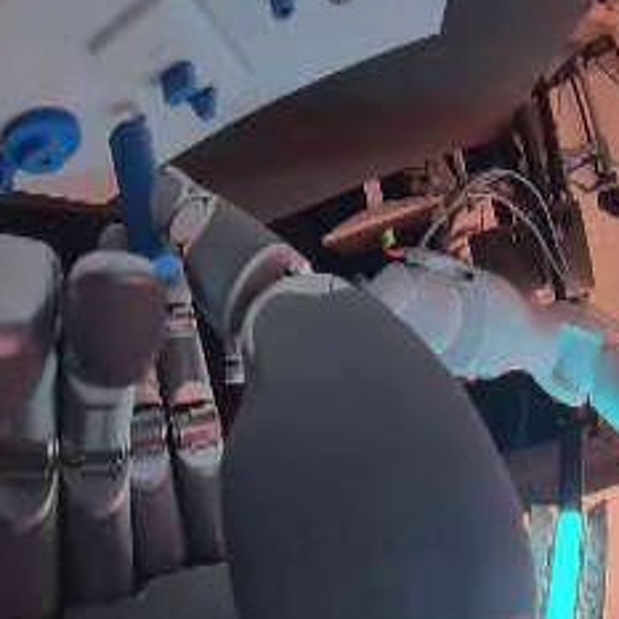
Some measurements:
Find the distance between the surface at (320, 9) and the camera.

about 8.4 in

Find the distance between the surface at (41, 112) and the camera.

about 7.3 in

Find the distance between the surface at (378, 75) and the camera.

about 13.3 in

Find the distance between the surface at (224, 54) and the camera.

about 9.0 in

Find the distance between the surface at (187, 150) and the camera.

about 13.7 in

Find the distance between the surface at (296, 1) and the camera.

about 7.9 in

